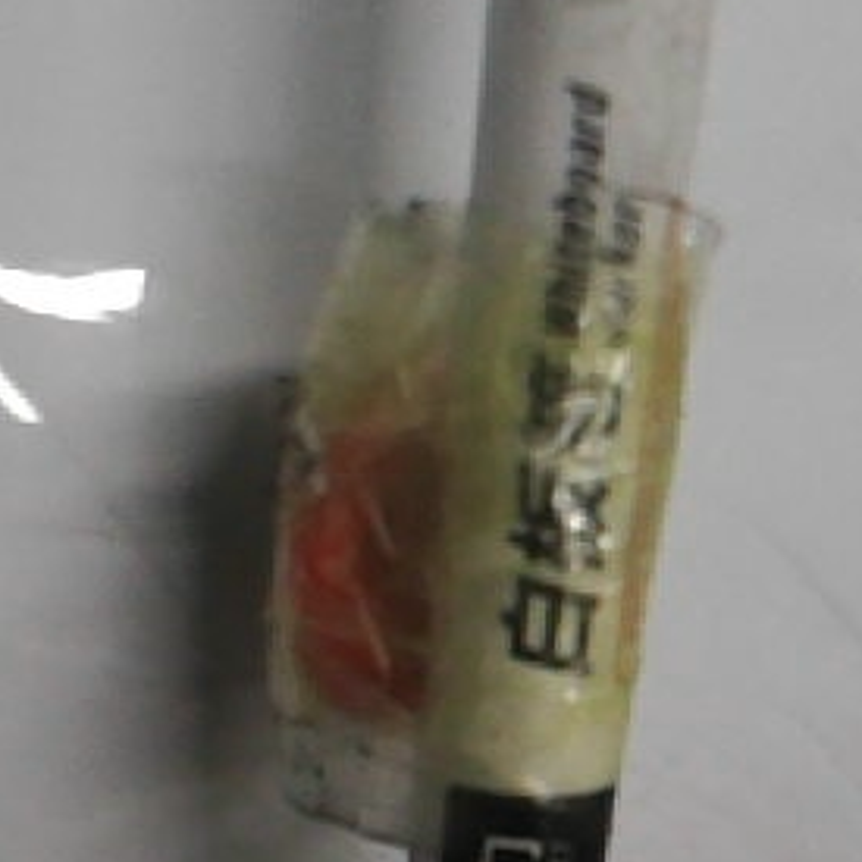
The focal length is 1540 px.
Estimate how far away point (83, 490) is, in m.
0.128
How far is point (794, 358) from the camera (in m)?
0.157
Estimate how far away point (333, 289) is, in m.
0.107
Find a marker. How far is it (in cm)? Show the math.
Position in the image: (590, 246)
Edges: (436, 608), (638, 631)
Apparent size = sqrt((638 - 436)^2 + (631 - 608)^2) = 203 px
True size: about 1.3 cm
Depth = focal length * true size / apparent size = 1540 * 1.3 / 203 = 9.9 cm
